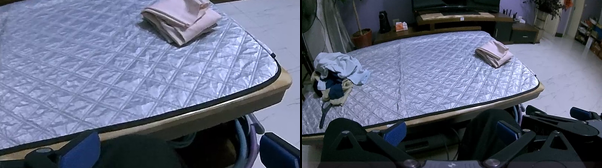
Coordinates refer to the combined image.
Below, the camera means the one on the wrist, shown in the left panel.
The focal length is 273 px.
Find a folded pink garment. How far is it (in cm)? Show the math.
Location: (182, 17)
Endpoints: (158, 31), (208, 0)
Apparent span = sqrt((208 - 158)^2 + (31 - 0)^2) = 59 px
Real span ≈ 15.0 cm
Depth = focal length * real span / apparent span = 273 * 15.0 / 59 = 69.4 cm
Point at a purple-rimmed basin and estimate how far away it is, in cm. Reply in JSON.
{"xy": [240, 160], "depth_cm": 72.1}
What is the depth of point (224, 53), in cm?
63.5
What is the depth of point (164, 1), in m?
0.701
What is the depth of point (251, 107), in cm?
57.0
